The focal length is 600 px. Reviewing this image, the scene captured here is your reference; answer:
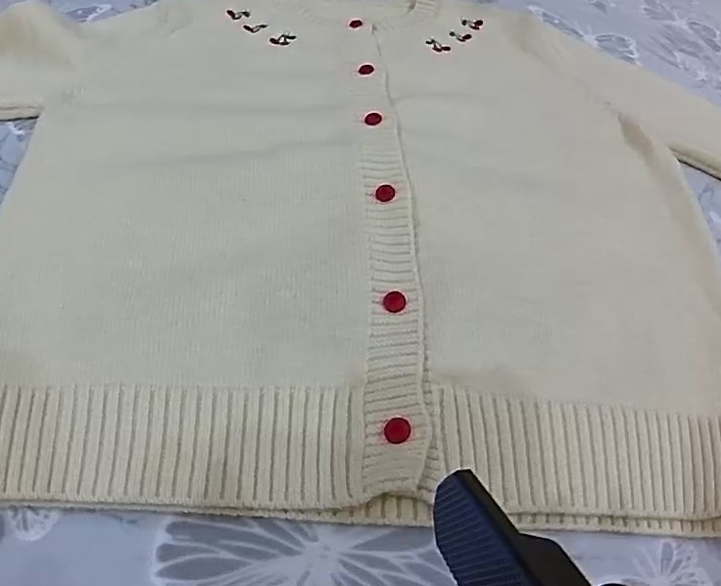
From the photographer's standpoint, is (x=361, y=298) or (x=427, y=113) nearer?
(x=361, y=298)

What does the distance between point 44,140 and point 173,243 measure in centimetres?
15.0

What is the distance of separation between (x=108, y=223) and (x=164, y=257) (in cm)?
4.9

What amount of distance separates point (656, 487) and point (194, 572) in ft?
0.77

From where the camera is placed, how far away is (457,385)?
0.30 metres

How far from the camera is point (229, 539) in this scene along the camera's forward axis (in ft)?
0.81

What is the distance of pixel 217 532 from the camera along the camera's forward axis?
0.25 m

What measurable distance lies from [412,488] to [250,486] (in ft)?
0.24

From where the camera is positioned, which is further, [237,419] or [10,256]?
[10,256]

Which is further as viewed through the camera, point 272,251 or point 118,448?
point 272,251

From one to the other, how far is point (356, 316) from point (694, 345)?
0.22m

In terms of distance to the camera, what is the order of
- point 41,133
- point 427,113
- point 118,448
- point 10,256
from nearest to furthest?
1. point 118,448
2. point 10,256
3. point 41,133
4. point 427,113

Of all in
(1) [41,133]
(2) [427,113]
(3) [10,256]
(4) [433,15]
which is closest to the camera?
(3) [10,256]

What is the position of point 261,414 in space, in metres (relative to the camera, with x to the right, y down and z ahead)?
(-0.046, 0.058, 0.281)

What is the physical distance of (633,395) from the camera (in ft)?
1.02

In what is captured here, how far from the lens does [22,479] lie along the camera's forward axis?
0.24 metres

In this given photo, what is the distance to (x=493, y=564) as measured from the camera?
95mm

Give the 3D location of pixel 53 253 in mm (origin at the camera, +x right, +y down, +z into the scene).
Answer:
(-183, -25, 329)

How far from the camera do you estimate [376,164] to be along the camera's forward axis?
0.39 metres

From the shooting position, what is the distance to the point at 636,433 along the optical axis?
0.30 meters

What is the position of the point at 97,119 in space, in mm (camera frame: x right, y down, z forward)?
(-194, -136, 416)

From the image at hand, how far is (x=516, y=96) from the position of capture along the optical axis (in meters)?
0.50

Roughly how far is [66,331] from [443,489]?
0.835 feet
